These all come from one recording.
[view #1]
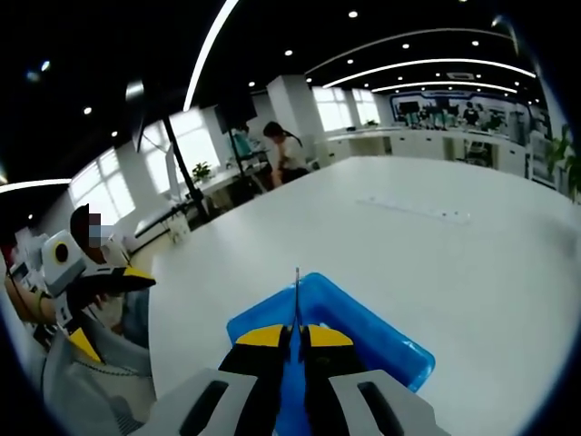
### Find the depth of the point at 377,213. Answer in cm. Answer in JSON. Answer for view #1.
{"answer_cm": 40.8}

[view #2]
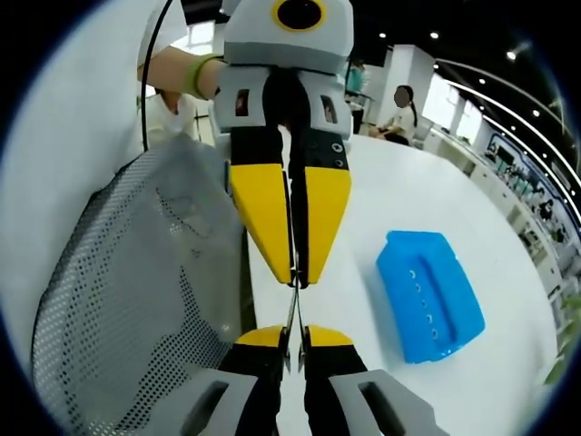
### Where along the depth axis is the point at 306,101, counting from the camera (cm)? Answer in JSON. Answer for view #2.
{"answer_cm": 8.7}

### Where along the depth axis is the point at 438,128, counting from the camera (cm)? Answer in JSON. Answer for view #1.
{"answer_cm": 323.0}

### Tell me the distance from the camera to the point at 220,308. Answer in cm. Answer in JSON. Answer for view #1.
{"answer_cm": 27.9}

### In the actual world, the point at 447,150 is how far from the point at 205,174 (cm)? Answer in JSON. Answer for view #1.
{"answer_cm": 352.5}

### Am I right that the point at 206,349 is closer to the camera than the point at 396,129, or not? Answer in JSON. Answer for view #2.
{"answer": true}

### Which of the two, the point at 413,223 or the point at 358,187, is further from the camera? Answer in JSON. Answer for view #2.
{"answer": "point at 358,187"}

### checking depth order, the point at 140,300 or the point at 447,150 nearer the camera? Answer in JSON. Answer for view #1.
{"answer": "point at 140,300"}

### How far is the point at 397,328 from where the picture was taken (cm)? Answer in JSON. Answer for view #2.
{"answer_cm": 18.4}

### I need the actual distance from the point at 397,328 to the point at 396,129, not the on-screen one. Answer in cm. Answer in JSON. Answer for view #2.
{"answer_cm": 239.2}

